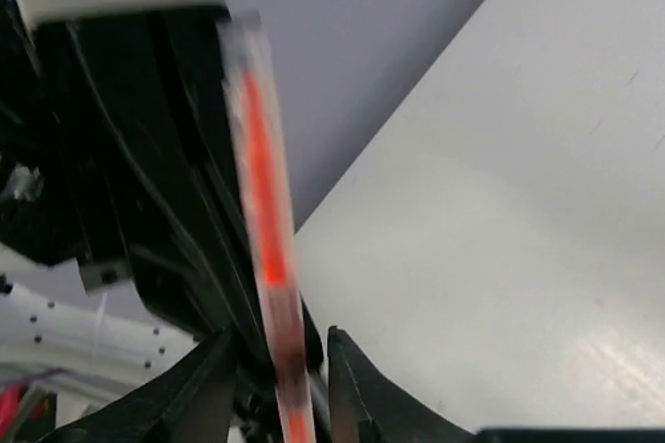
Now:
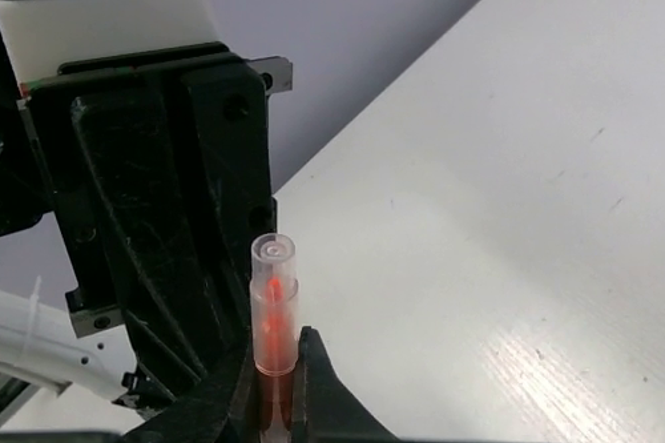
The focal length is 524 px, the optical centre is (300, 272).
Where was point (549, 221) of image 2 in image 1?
[592, 171]
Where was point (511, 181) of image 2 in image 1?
[548, 142]
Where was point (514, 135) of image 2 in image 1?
[545, 98]
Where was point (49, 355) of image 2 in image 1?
[119, 360]
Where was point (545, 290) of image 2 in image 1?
[597, 238]
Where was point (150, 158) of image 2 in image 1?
[143, 65]
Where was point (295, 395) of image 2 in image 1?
on the gripper
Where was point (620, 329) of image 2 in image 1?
out of view
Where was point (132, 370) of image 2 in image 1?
hidden
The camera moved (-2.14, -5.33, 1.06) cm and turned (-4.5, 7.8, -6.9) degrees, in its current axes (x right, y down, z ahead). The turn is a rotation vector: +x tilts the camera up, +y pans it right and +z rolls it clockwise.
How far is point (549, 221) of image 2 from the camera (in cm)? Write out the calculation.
Match in image 1: (592, 171)
Lens distortion: small
Without the rotation = (592, 171) rotated by (4.5, -7.8, 6.9) degrees = (520, 166)
Shift in y = 166 - 221 = -55 px
Pixels from centre = 166 - 272 = -106 px
Depth = (focal length * move down - pixels from centre * move ahead) / shift = (524 * (-5.33) - (-106) * 1.06) / (-55) = (-2792.92 - (-112.36)) / (-55) = -2680.56 / (-55) = 48.7 cm
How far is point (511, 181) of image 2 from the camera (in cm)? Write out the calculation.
Match in image 1: (548, 142)
Lens distortion: small
Without the rotation = (548, 142) rotated by (4.5, -7.8, 6.9) degrees = (485, 132)
Shift in y = 132 - 181 = -49 px
Pixels from centre = 132 - 272 = -140 px
Depth = (focal length * move down - pixels from centre * move ahead) / shift = (524 * (-5.33) - (-140) * 1.06) / (-49) = (-2792.92 - (-148.4)) / (-49) = -2644.52 / (-49) = 54.0 cm
